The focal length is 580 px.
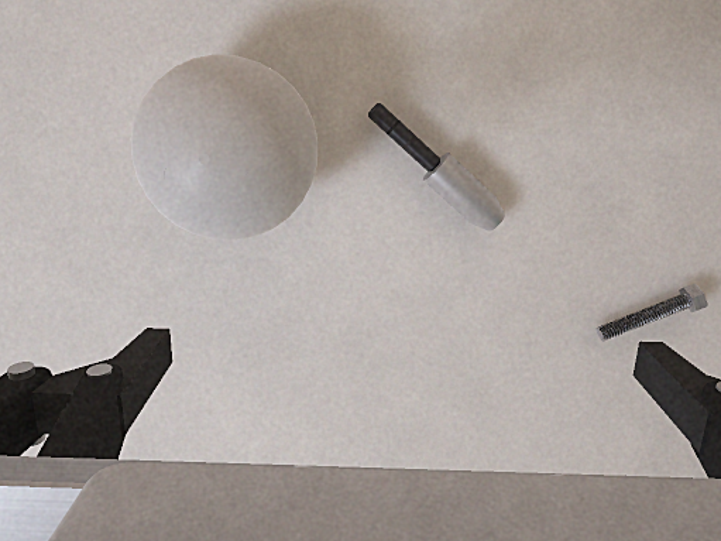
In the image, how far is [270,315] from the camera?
227mm

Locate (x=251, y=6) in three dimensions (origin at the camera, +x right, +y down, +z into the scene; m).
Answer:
(-0.037, -0.090, 0.195)

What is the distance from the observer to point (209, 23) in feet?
0.645

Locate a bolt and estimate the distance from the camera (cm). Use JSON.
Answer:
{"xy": [655, 312], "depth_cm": 22.0}

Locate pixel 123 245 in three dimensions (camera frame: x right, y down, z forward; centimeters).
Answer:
(-9.0, -1.0, 21.9)

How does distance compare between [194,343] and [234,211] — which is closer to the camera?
[234,211]

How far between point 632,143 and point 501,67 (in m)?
0.055

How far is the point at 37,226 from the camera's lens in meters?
0.217

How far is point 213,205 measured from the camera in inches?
6.33

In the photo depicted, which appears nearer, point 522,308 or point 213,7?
point 213,7

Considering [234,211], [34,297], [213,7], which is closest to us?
[234,211]

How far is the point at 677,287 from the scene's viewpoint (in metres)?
0.224

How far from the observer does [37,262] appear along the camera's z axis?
0.725ft

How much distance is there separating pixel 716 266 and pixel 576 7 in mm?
109

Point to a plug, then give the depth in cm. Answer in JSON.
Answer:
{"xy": [445, 174], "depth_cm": 19.9}

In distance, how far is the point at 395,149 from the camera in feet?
0.686

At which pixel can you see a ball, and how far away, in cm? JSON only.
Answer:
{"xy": [225, 147], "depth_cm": 15.4}

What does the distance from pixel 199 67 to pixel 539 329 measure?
0.510ft

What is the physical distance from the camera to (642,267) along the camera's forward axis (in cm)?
22.2

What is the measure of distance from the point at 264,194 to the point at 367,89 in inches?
2.56
